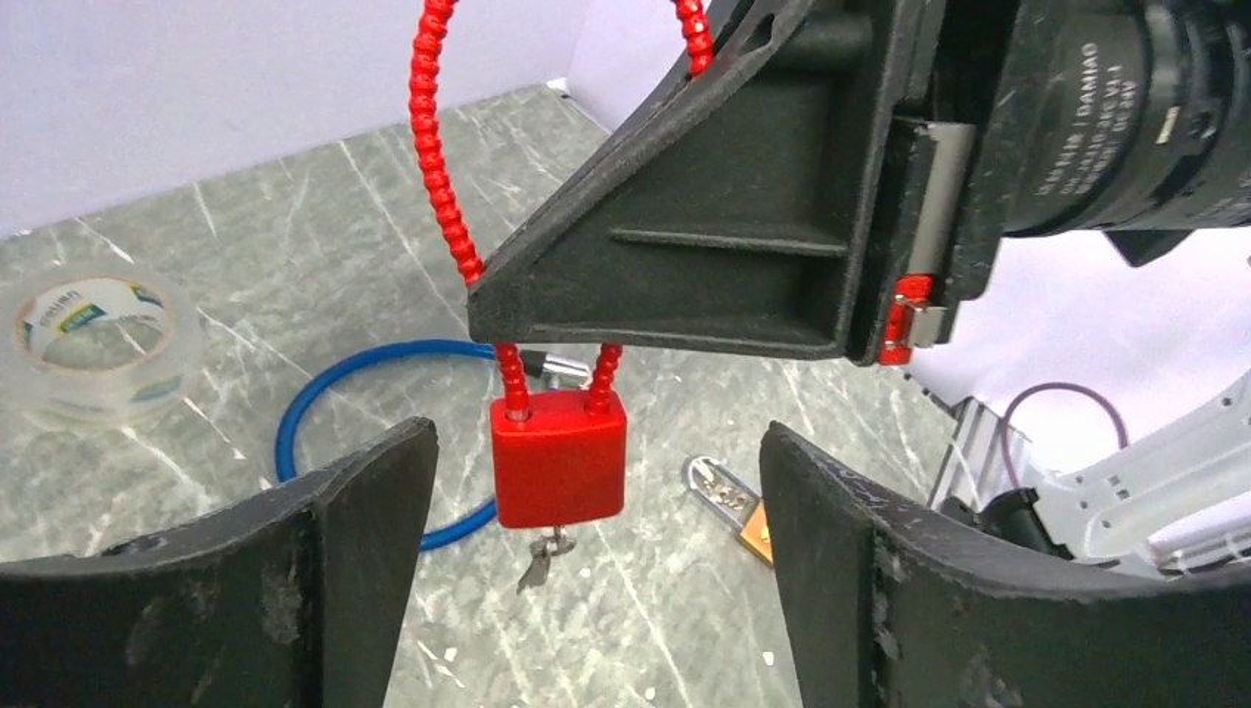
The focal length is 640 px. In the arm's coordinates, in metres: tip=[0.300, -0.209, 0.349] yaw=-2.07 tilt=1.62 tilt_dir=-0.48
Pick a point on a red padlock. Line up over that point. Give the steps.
Red padlock: at (556, 468)
Spot straight below the gripper: (591, 443)
Error right in the image ≈ -0.006 m
Error up in the image ≈ -0.004 m
Image right, in the arm's axes = (cos(yaw), sin(yaw)) = (cos(-2.07), sin(-2.07)) = (-0.479, -0.878)
Image up, in the arm's axes = (-sin(yaw), cos(yaw)) = (0.878, -0.479)
Move = error right × image right + error up × image up = -0.006 × (-0.479, -0.878) + (-0.004) × (0.878, -0.479) = (-0.001, 0.007) m
New position = tip + move = (0.300, -0.209) + (-0.001, 0.007) = (0.299, -0.202) m
Distance to move = √((-0.001)² + 0.007²) = 0.007 m
Lined up before the move (within 0.02 m)? 0.007 < 0.02, so yes
